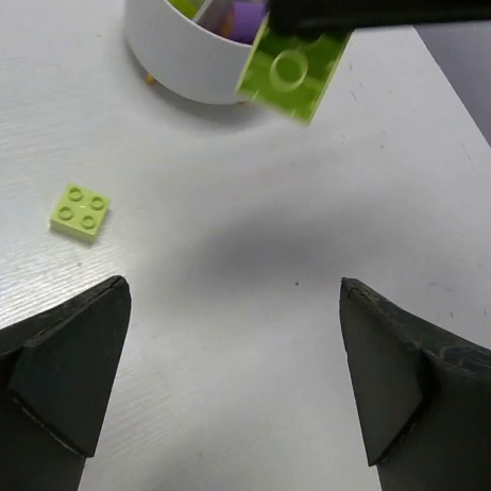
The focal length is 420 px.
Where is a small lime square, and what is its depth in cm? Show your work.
Location: (81, 212)
Endpoints: (70, 236), (88, 189)
Apparent size = sqrt((88 - 70)**2 + (236 - 189)**2) = 50 px
Real size ~ 3.6 cm
Distance from the camera = focal length * real size / apparent size = 420 * 3.6 / 50 = 30.2 cm
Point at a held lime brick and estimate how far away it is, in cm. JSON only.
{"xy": [292, 71], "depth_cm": 15.6}
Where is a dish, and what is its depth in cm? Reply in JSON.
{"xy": [183, 50], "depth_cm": 31.5}
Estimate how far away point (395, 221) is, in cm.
44.2
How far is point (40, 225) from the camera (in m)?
0.30
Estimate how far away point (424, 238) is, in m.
0.45
